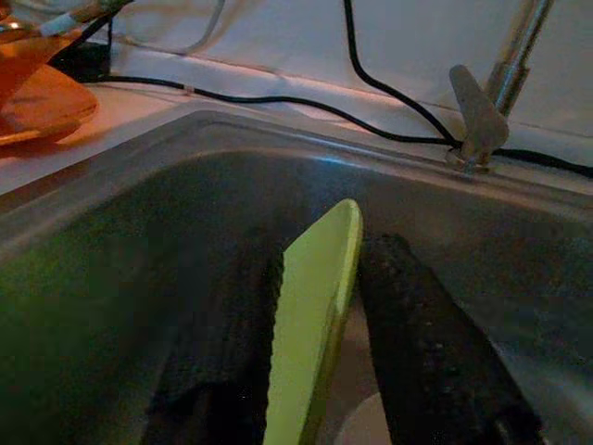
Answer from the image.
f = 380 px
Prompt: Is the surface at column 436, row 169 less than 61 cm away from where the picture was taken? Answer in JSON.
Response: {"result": true}

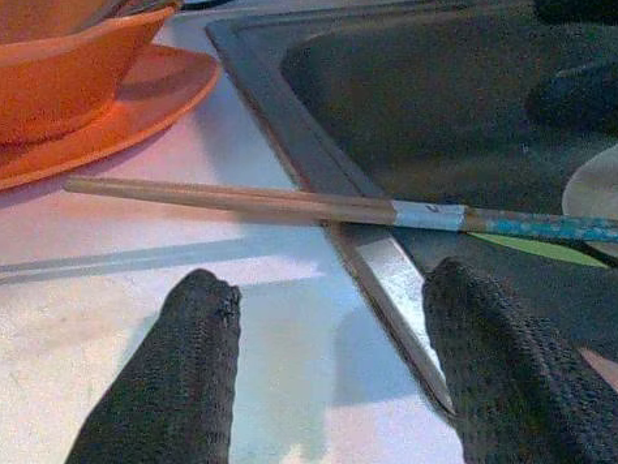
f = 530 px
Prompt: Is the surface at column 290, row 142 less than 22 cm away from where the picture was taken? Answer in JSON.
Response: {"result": false}

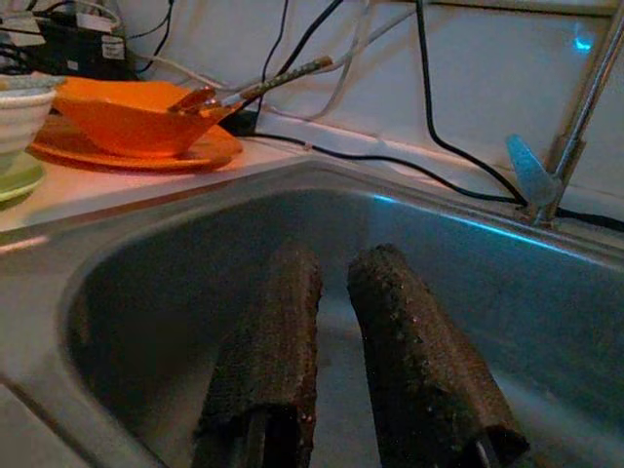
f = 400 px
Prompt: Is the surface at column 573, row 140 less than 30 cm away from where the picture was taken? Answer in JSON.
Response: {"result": false}

